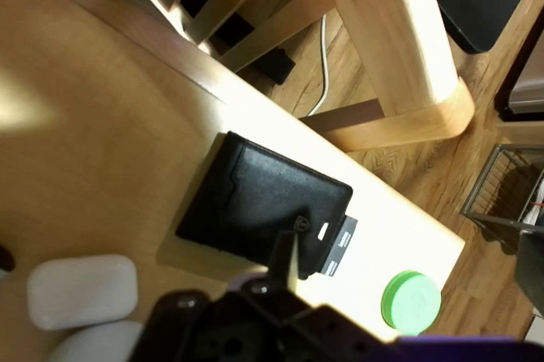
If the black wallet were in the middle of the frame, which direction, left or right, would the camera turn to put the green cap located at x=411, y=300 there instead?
right

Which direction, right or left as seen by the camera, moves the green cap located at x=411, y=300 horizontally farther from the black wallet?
right

